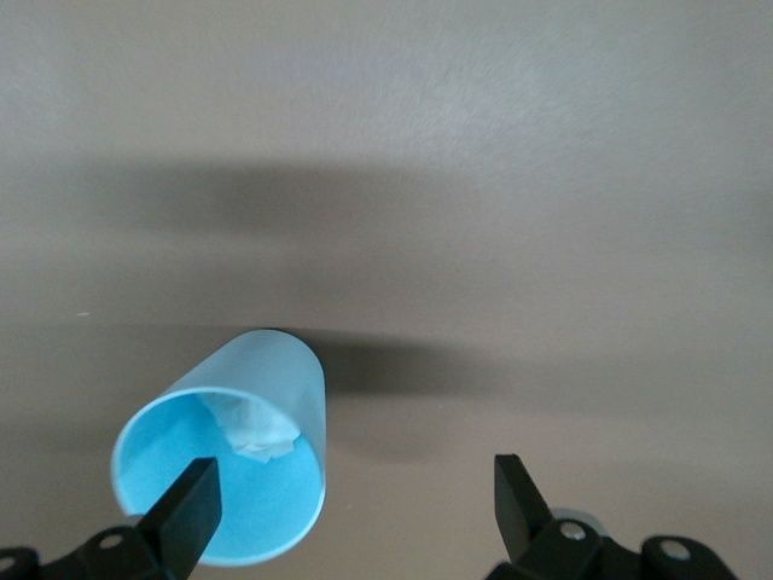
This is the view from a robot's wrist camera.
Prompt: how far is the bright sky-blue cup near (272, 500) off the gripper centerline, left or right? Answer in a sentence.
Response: The lateral move that lines the hand up with the bright sky-blue cup near (272, 500) is 4.1 centimetres to the left.

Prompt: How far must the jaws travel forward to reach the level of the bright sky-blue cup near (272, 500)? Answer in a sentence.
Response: In the pointing direction, the distance still to close between the jaws and the bright sky-blue cup near (272, 500) is 3.8 centimetres.

